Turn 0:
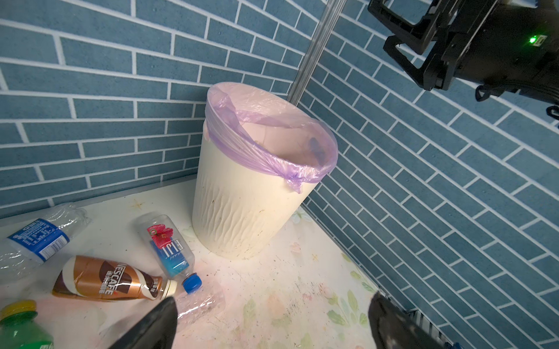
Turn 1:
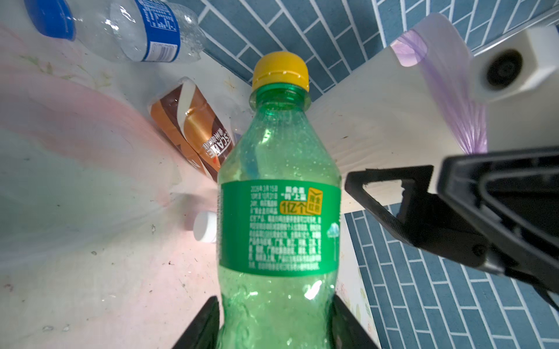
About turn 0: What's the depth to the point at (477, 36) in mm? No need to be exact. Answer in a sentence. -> The distance from the camera to the point at (477, 36) comes out to 168 mm.
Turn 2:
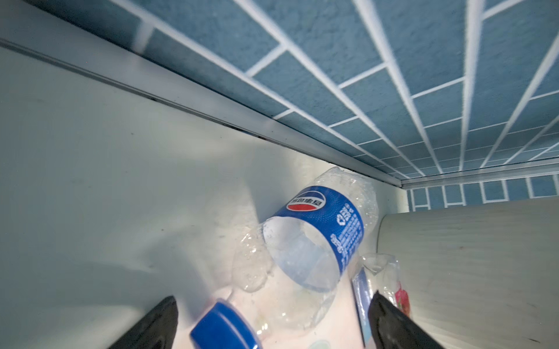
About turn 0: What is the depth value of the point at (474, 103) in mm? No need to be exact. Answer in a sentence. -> The z-distance from the camera to the point at (474, 103) is 433 mm.
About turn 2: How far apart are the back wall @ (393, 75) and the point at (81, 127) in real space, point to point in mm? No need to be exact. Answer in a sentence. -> Taking depth into account, the back wall @ (393, 75) and the point at (81, 127) are 193 mm apart.
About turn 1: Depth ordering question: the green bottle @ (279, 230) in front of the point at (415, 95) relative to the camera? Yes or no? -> Yes
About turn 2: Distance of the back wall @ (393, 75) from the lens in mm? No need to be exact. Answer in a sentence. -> The range from the camera to the back wall @ (393, 75) is 147 mm.
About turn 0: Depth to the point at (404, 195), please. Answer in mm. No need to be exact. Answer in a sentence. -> The estimated depth of the point at (404, 195) from the camera is 568 mm.
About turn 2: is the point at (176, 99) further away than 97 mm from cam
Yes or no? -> Yes
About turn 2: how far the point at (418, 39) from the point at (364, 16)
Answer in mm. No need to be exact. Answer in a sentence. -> Measured in 3D, the distance from the point at (418, 39) to the point at (364, 16) is 43 mm.
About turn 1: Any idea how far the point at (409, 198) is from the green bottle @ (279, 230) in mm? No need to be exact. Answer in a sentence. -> The distance of the point at (409, 198) from the green bottle @ (279, 230) is about 130 mm.
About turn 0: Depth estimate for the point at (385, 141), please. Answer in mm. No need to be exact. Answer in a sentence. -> The point at (385, 141) is at a depth of 564 mm.
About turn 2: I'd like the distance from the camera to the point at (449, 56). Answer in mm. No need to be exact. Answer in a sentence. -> The distance from the camera to the point at (449, 56) comes out to 131 mm.
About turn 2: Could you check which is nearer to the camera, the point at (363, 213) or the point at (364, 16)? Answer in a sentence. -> Of the two, the point at (363, 213) and the point at (364, 16), the one nearest the camera is the point at (364, 16).
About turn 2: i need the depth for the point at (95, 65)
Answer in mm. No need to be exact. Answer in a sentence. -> Seen from the camera, the point at (95, 65) lies at a depth of 100 mm.
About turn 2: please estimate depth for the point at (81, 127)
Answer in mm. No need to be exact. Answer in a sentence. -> The camera depth at the point at (81, 127) is 85 mm.
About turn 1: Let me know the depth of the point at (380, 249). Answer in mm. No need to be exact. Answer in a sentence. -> The photo places the point at (380, 249) at a depth of 677 mm.
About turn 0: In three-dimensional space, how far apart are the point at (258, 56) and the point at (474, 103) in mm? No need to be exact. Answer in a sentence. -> As the crow flies, the point at (258, 56) to the point at (474, 103) is 509 mm.
